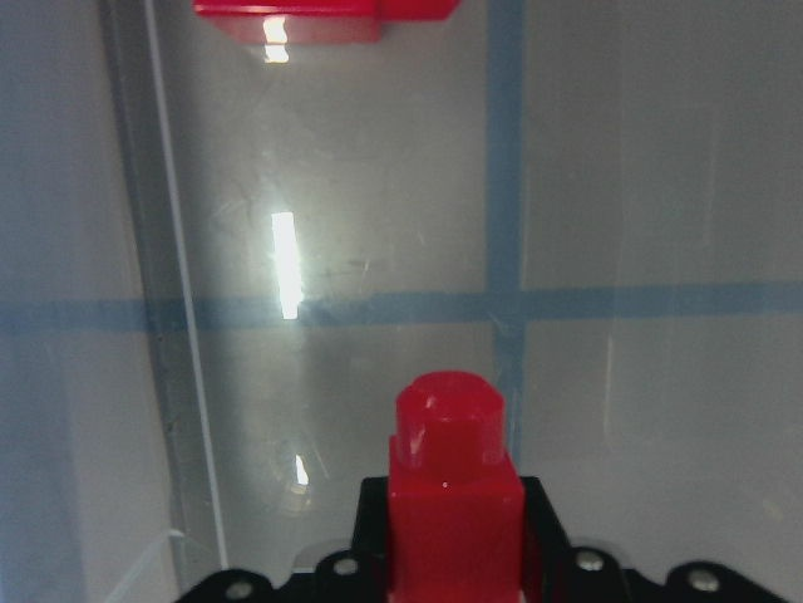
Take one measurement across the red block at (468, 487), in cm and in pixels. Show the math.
Actual size ≈ 3.0 cm
Edges: (389, 487), (522, 487)
Size in the image = 522 - 389 = 133 px
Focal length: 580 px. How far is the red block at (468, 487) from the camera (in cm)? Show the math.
Depth = focal length × actual size / size in the image = 580 × 3.0 / 133 = 13.1 cm
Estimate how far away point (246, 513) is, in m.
0.19
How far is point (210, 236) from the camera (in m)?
0.17
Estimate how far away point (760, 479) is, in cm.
19.1
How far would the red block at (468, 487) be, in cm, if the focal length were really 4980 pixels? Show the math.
Depth = focal length × actual size / size in the image = 4980 × 3.0 / 133 = 112.3 cm
